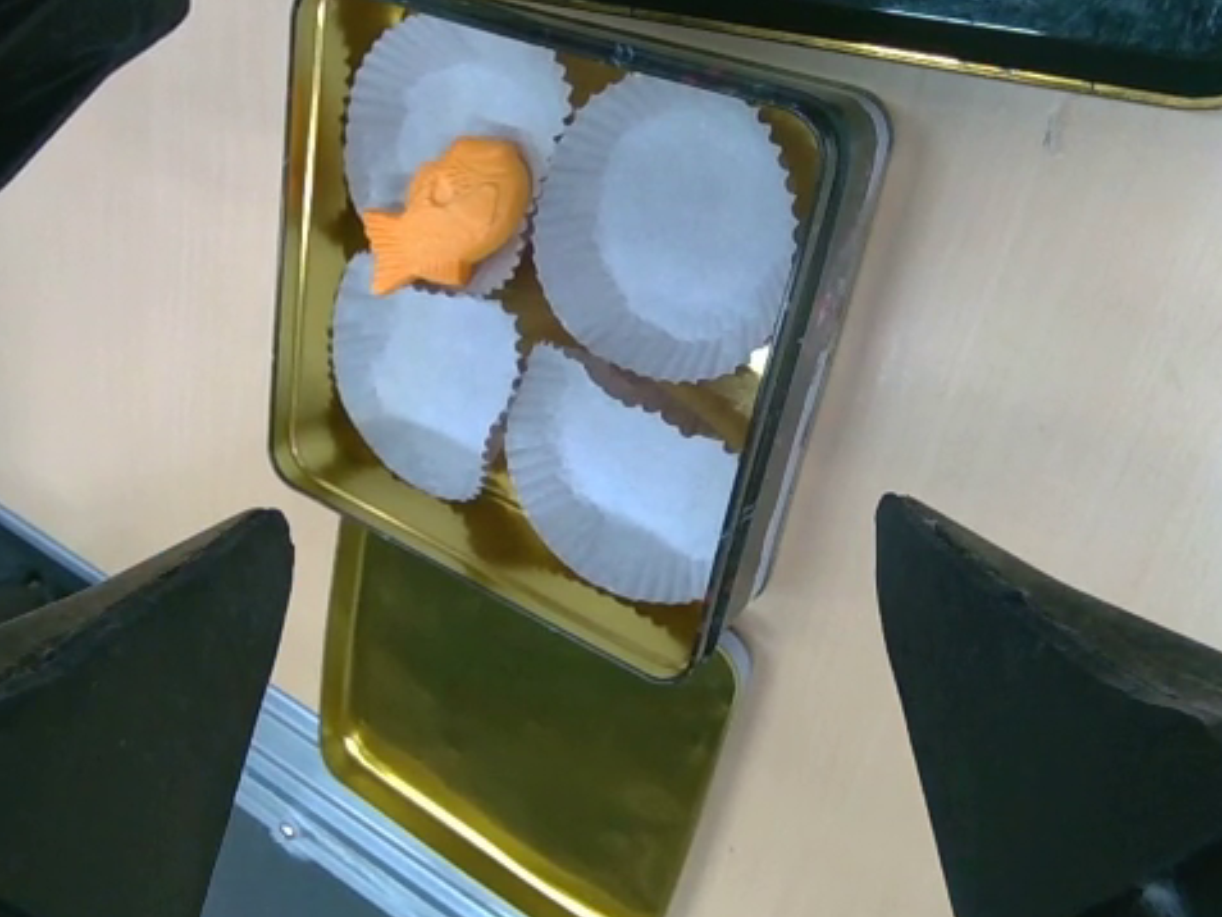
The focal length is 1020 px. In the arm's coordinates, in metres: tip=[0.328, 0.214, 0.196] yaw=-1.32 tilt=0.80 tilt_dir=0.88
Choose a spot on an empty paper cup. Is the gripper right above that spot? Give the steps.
Empty paper cup: pixel (669, 229)
Where the gripper would land: (897, 331)
Error right in the image ≈ -0.067 m
Error up in the image ≈ 0.028 m
Image right, in the arm's axes = (cos(yaw), sin(yaw)) = (cos(-1.32), sin(-1.32)) = (0.248, -0.969)
Image up, in the arm's axes = (-sin(yaw), cos(yaw)) = (0.969, 0.248)
Move = error right × image right + error up × image up = -0.067 × (0.248, -0.969) + 0.028 × (0.969, 0.248) = (0.011, 0.072) m
Target = tip + move = (0.328, 0.214) + (0.011, 0.072) = (0.339, 0.286) m
Distance to move = √(0.011² + 0.072²) = 0.073 m
Lined up (within 0.02 m)? 0.073 ≥ 0.02, so no
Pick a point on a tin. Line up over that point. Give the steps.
Tin: pixel (313, 388)
Where the gripper would land: (897, 331)
Error right in the image ≈ -0.196 m
Error up in the image ≈ -0.031 m
Image right, in the arm's axes = (cos(yaw), sin(yaw)) = (cos(-1.32), sin(-1.32)) = (0.248, -0.969)
Image up, in the arm's axes = (-sin(yaw), cos(yaw)) = (0.969, 0.248)
Move = error right × image right + error up × image up = -0.196 × (0.248, -0.969) + (-0.031) × (0.969, 0.248) = (-0.079, 0.182) m
Target = tip + move = (0.328, 0.214) + (-0.079, 0.182) = (0.249, 0.396) m
Distance to move = √((-0.079)² + 0.182²) = 0.198 m
Lined up to begin with (within 0.02 m)? 0.198 ≥ 0.02, so no
